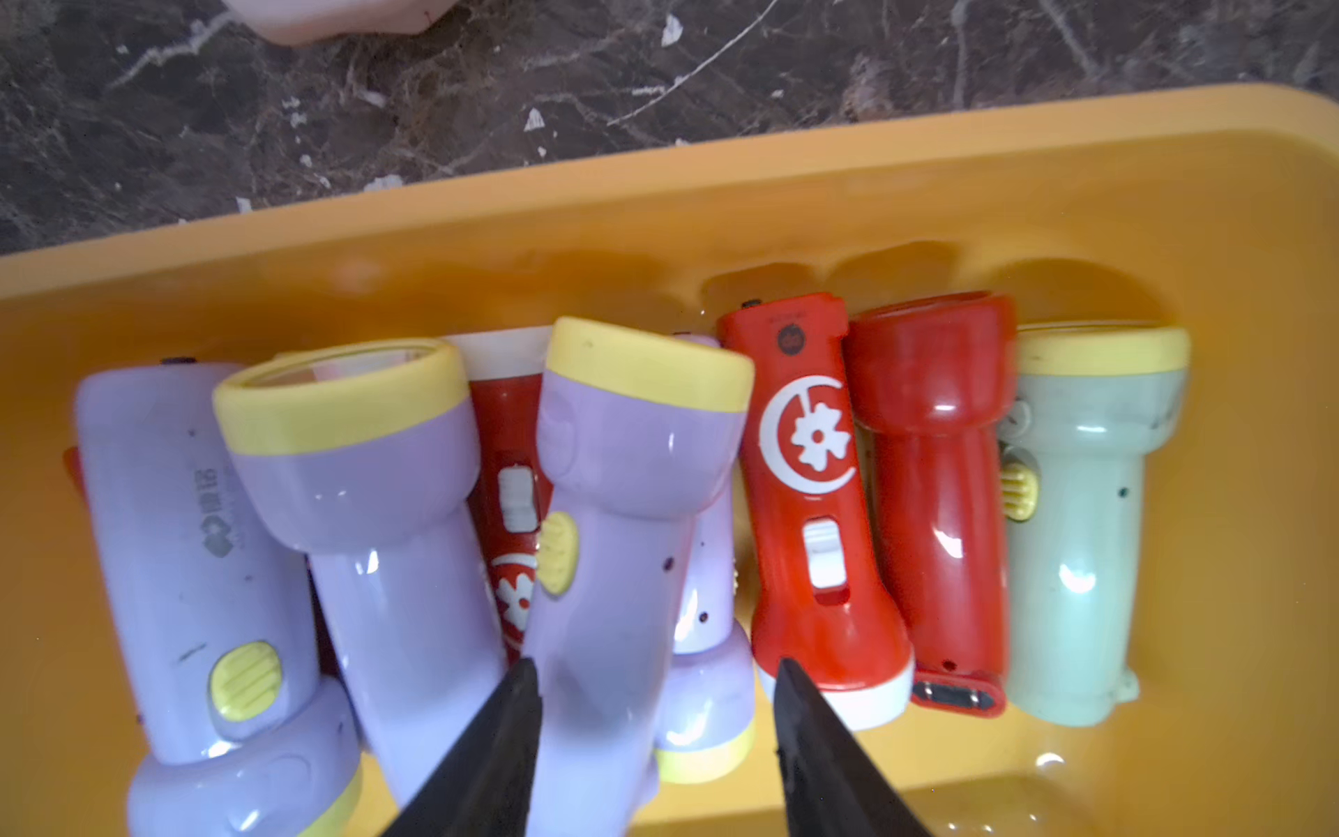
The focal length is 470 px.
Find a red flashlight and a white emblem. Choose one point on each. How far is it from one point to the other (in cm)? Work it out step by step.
Red flashlight: at (932, 373), depth: about 12.8 cm
White emblem: at (816, 434), depth: about 13.3 cm
Gap in the image plane: about 3.4 cm
Depth gap = 13.3 - 12.8 = 0.5 cm
Total distance = sqrt(gap in the image plane^2 + depth gap^2) = sqrt(3.4^2 + 0.5^2) = 3.4 cm
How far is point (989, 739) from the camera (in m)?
0.185
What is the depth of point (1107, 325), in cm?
13.5
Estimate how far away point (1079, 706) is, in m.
0.148
